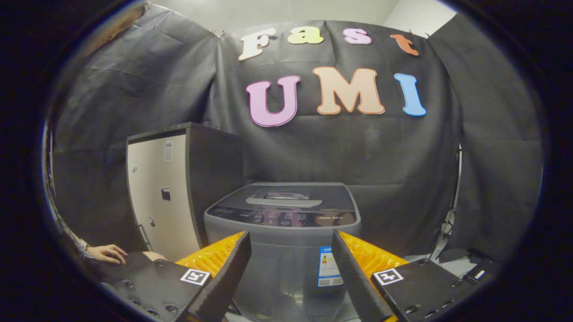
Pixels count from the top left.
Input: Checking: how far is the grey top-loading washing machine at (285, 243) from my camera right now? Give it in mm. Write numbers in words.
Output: Three hundred millimetres
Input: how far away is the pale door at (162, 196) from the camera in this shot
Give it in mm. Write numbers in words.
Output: Three hundred seventy-six millimetres
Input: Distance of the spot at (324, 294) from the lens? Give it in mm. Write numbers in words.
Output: Three hundred one millimetres
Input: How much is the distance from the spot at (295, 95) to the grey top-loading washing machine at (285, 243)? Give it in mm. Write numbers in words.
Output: Seven hundred thirty-one millimetres
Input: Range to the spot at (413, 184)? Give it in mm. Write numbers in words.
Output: Six hundred fifty-four millimetres
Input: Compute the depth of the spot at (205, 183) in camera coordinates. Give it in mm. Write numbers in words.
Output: Four hundred twelve millimetres
